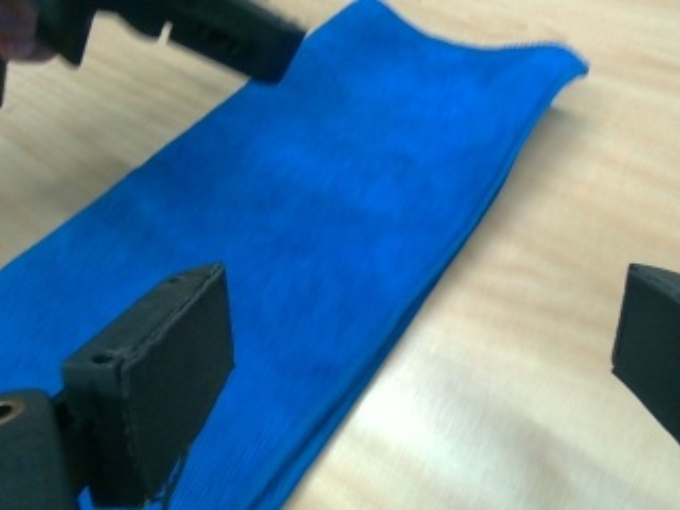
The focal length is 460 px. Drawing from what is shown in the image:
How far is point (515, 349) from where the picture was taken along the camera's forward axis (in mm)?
153

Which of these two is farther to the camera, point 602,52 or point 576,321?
point 602,52

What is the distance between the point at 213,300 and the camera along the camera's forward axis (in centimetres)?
8.8

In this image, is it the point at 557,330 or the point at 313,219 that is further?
the point at 313,219

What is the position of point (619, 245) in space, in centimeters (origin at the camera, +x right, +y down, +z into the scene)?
(10.7, -0.4, 16.8)

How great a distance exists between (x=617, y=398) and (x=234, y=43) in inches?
6.68

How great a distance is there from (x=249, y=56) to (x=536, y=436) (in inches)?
6.11

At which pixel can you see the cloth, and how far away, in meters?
(283,213), 0.199 meters

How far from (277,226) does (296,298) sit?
0.120ft

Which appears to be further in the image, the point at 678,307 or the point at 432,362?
the point at 432,362

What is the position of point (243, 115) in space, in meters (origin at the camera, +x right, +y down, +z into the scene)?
(-0.048, -0.070, 0.237)

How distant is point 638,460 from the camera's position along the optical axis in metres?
0.127

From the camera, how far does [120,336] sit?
70 millimetres

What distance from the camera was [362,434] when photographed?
14.6 cm

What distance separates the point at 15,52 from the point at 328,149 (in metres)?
0.125

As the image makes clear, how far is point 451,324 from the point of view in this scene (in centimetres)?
16.2

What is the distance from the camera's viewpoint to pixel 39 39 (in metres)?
0.177

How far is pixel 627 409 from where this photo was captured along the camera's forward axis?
135 millimetres
